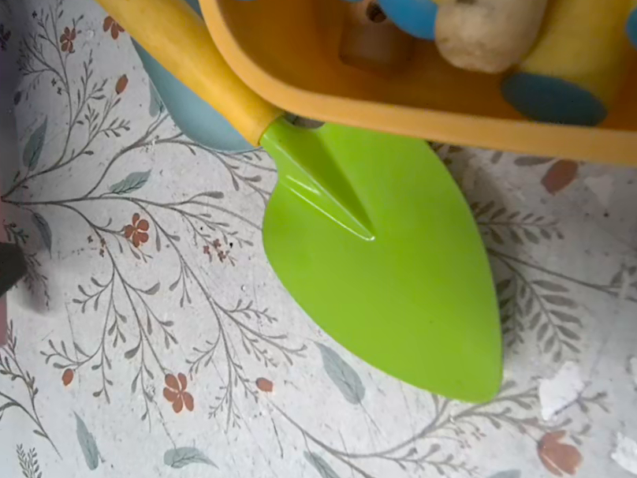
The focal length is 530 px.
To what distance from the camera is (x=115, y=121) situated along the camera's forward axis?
25.6cm

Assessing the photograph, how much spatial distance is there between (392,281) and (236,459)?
105mm

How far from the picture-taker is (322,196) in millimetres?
201

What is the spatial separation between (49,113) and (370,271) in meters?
0.200

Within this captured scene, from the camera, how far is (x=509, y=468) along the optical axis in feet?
0.596

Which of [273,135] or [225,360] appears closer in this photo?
[273,135]

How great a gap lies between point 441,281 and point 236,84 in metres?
0.100

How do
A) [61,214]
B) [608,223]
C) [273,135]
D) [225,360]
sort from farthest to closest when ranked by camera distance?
[61,214], [225,360], [273,135], [608,223]

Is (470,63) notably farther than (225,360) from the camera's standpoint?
No

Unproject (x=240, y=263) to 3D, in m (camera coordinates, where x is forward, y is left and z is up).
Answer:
(0.226, 0.035, -0.009)

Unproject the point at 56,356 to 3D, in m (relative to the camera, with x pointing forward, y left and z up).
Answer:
(0.282, 0.147, -0.060)

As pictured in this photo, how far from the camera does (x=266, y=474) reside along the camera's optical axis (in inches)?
8.81

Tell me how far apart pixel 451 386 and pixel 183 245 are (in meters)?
0.129

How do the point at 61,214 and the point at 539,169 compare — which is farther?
the point at 61,214

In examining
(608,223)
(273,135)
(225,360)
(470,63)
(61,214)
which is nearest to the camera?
(470,63)

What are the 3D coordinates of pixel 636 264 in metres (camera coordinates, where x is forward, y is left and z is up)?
(0.165, -0.091, -0.007)

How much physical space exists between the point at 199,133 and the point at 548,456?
0.169 m

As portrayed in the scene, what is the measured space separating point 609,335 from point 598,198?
0.126 feet

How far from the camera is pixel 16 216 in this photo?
0.294 m

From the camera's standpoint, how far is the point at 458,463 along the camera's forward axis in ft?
0.620

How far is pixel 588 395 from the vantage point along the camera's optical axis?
0.561 ft

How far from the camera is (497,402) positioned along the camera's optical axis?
183 mm

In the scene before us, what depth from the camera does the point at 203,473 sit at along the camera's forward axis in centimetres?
23.9
